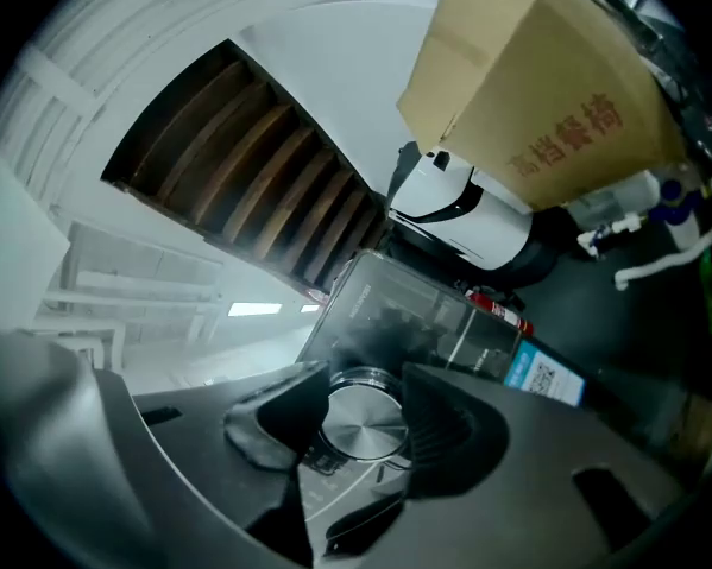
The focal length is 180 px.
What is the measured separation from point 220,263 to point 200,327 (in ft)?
2.530

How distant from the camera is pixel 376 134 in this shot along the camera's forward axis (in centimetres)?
113.5

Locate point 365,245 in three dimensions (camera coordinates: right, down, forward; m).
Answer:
(0.112, -0.467, 2.100)

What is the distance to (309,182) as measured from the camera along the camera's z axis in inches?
54.25

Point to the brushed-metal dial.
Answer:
[364,429]

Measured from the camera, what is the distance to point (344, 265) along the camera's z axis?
196.1 centimetres

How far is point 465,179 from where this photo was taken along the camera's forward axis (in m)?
0.755

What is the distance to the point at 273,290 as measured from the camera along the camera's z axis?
10.026 feet

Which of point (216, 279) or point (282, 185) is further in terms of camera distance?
point (216, 279)

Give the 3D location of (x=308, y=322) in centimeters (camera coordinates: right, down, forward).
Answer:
(-123.3, 98.9, 455.3)

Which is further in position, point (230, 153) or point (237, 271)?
point (237, 271)

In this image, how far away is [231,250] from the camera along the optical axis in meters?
1.154

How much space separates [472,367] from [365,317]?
8.4 cm

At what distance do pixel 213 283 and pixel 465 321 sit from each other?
7.125ft

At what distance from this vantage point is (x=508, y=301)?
911 mm

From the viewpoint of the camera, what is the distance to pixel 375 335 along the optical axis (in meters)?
0.121

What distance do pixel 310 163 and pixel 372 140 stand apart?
1.876 ft

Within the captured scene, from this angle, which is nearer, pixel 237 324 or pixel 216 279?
pixel 216 279
